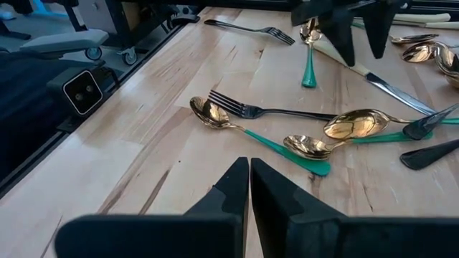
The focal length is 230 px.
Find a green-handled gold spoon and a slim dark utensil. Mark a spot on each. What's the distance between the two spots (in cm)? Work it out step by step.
Green-handled gold spoon: at (211, 114), depth: about 27.5 cm
Slim dark utensil: at (271, 31), depth: about 44.5 cm
Offset across the image: about 19.8 cm
Depth offset = 44.5 - 27.5 = 17.0 cm
Straight-line distance = sqrt(offset across the image^2 + depth offset^2) = sqrt(19.8^2 + 17.0^2) = 26.1 cm
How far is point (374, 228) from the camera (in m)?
0.035
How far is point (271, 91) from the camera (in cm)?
32.6
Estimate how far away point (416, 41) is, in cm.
38.8
